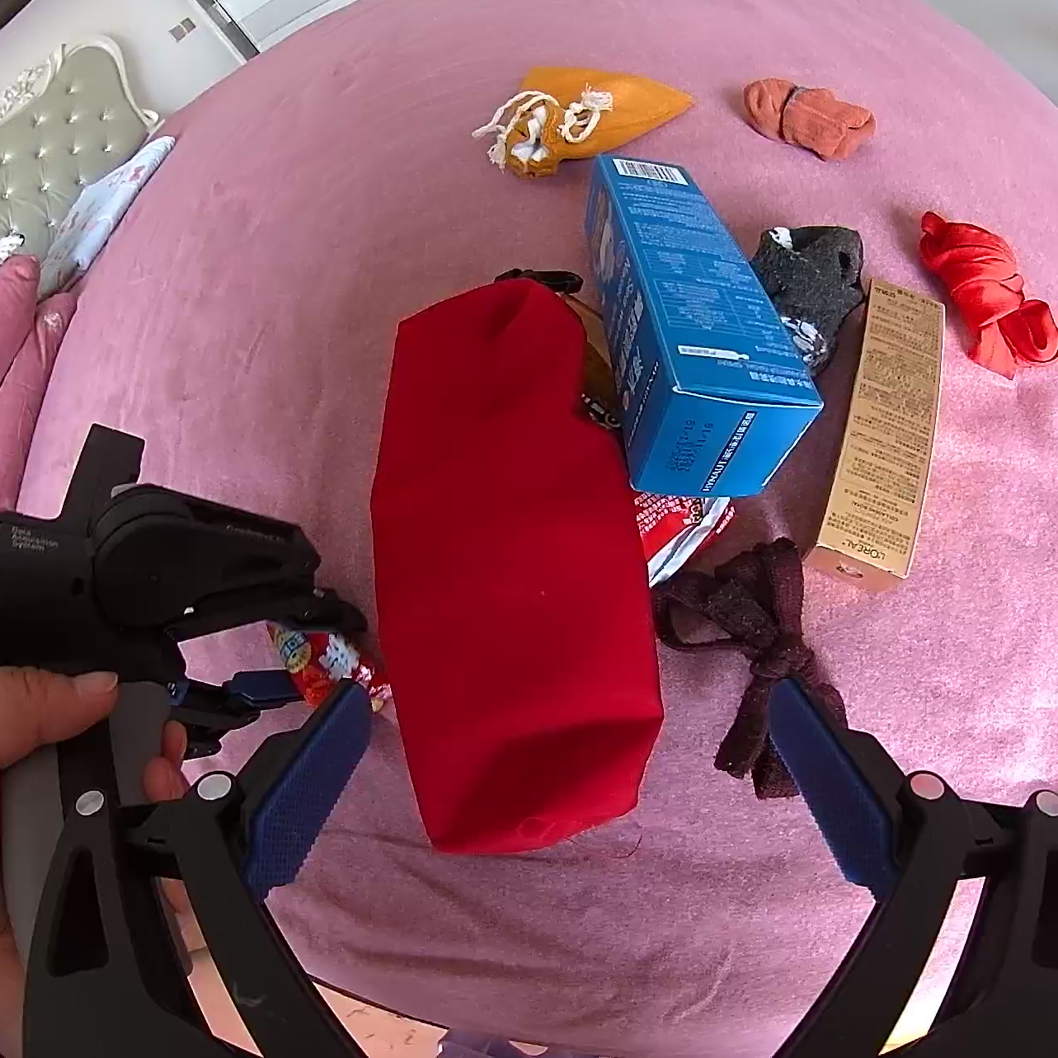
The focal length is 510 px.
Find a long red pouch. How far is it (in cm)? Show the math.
Pixel: (513, 564)
Opposite edges: (375, 582), (641, 550)
Size in the image = √((641 - 375)² + (582 - 550)²) = 268 px
Physical size ≈ 9.0 cm
Distance from the camera = focal length × physical size / size in the image = 510 × 9.0 / 268 = 17.1 cm
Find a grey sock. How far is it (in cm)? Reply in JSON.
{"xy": [810, 275], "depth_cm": 15.6}
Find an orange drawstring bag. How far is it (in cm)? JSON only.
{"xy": [595, 119], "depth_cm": 22.3}
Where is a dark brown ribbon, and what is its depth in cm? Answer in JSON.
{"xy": [760, 646], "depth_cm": 16.0}
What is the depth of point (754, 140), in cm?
23.9
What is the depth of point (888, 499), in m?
0.15
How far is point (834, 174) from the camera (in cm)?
22.0
